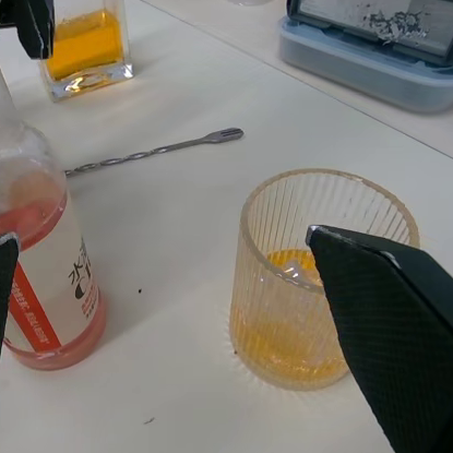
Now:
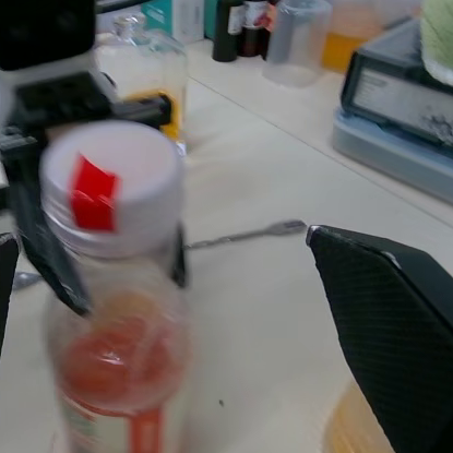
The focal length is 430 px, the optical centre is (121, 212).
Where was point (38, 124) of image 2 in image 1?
out of view
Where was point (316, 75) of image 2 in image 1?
out of view
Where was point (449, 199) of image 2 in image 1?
[387, 98]
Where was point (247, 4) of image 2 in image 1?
out of view
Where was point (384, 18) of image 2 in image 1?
out of view
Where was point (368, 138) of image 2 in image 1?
[310, 43]
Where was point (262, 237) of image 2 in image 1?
[199, 145]
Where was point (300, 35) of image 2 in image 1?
out of view
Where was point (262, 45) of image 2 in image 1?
out of view
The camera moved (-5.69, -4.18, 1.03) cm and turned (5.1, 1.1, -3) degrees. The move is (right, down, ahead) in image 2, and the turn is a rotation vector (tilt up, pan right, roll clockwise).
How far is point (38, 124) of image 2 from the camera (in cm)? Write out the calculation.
Match in image 1: out of view, so can't triangulate
Depth by eye ≈ 17.2 cm
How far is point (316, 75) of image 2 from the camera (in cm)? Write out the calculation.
Match in image 1: out of view, so can't triangulate
Depth by eye ≈ 55.2 cm
